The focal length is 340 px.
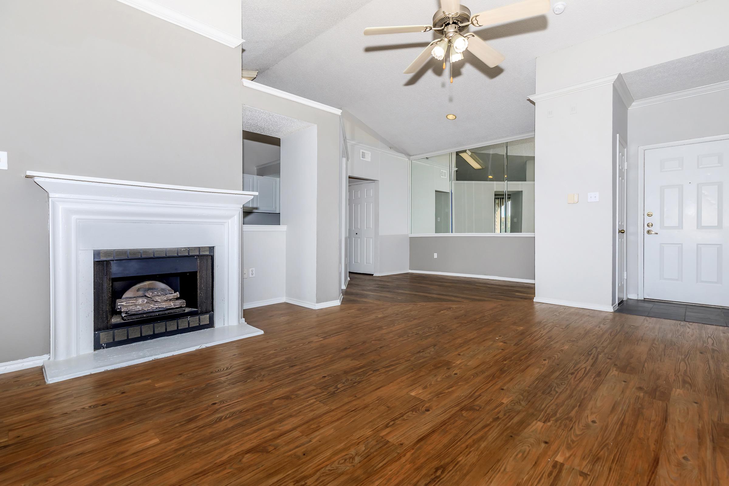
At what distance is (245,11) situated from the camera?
371 cm

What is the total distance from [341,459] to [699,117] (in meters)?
5.40

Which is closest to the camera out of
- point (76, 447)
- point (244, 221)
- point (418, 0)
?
point (76, 447)

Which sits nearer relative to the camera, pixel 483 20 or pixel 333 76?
pixel 483 20

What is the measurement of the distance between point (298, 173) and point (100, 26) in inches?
81.7

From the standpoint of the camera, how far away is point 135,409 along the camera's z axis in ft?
5.33

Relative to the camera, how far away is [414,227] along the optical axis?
7.63 metres

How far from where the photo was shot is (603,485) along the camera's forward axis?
44.6 inches

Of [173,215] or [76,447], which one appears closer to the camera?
[76,447]

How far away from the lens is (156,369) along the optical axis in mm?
2105

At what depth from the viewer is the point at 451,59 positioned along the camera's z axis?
2.78 meters

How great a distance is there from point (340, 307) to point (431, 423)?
2.50 metres

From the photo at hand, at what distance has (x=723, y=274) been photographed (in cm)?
388

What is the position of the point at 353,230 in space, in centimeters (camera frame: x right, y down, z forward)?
(-24, -26, 734)

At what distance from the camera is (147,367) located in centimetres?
213

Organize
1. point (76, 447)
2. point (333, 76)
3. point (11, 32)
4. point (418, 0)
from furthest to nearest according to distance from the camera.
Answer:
point (333, 76), point (418, 0), point (11, 32), point (76, 447)

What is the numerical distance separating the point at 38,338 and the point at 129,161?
131 centimetres

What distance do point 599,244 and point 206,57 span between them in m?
4.31

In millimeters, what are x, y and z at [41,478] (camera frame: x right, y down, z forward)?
(-1097, 800, 1158)

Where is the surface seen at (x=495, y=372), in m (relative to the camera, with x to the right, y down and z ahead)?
(0.79, 0.78, 2.07)

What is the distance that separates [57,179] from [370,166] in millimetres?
5235

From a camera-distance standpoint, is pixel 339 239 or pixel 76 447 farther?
pixel 339 239

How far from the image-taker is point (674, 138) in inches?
165
